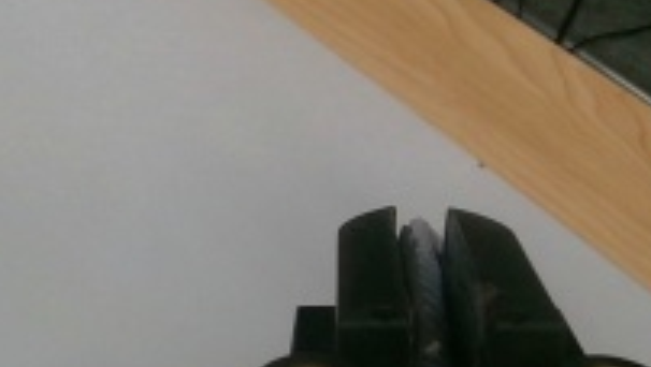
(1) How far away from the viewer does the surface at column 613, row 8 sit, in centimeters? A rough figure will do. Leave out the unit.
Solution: 131
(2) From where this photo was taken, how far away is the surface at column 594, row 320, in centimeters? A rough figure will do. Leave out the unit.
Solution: 23
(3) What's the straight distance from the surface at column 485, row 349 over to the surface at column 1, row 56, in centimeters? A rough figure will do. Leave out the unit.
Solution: 27
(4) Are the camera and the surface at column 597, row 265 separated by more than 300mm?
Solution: No
